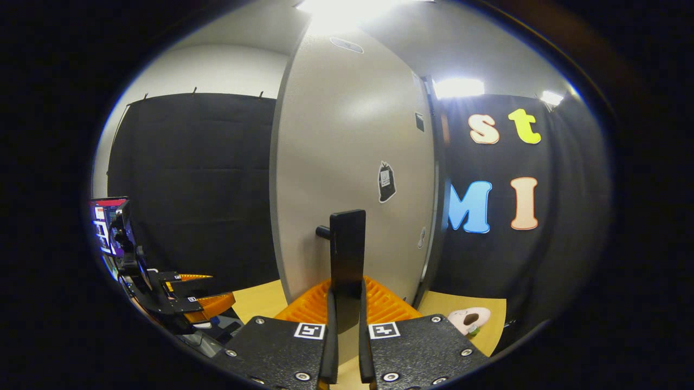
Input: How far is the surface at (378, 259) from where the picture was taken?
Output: 21.3 cm.
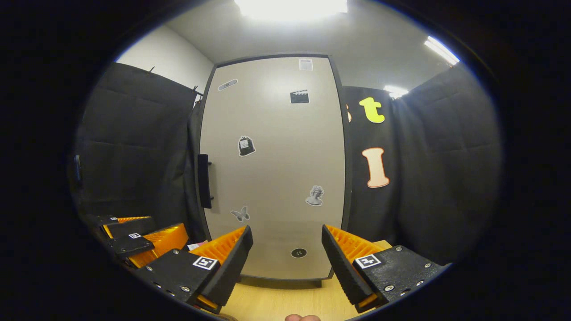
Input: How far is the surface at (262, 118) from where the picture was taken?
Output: 31.6 cm.
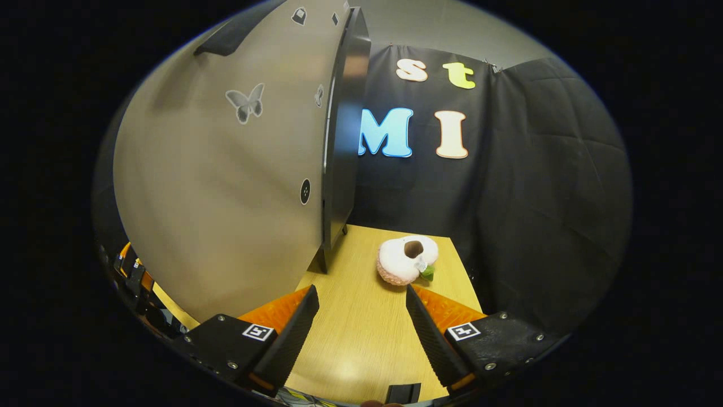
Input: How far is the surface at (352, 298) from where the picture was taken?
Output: 38.5 cm.
